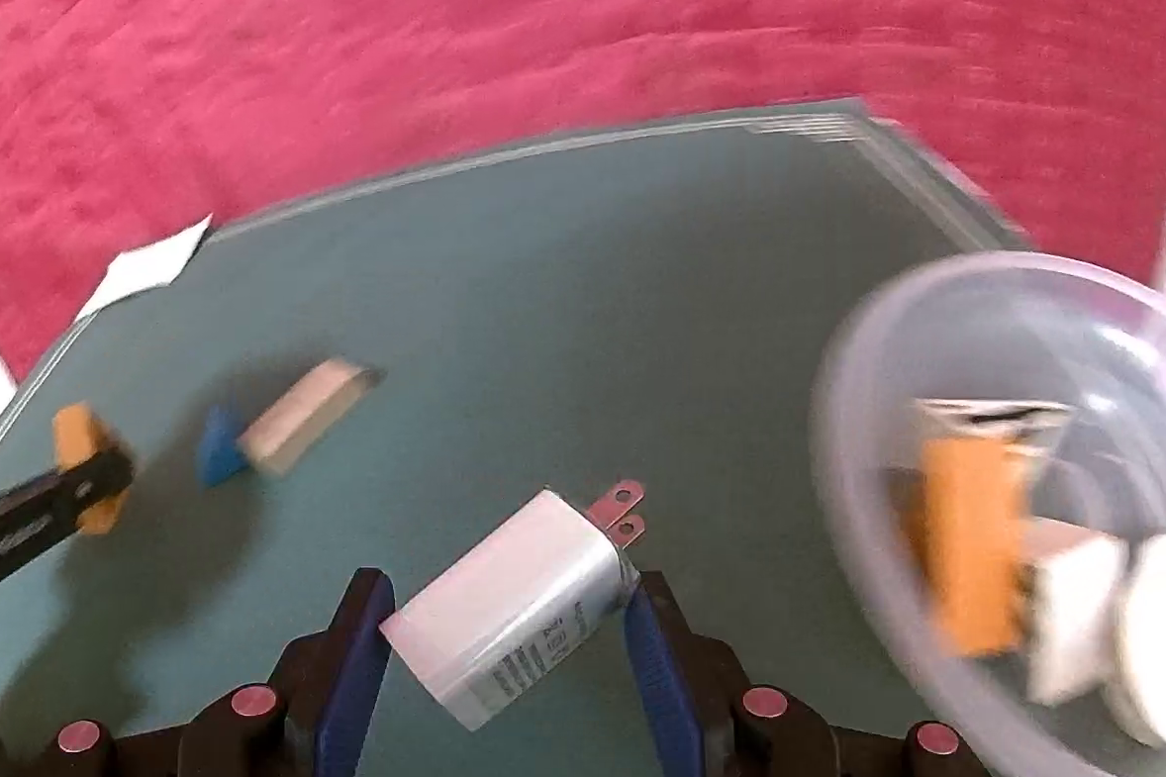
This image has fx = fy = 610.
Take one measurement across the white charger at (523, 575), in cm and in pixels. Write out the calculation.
True size ≈ 2.7 cm
Opposite edges: (489, 534), (579, 642)
Size in the image = √((579 − 489)² + (642 − 534)²) = 141 px
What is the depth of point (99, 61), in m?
0.455
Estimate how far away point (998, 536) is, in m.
0.123
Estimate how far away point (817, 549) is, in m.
0.165
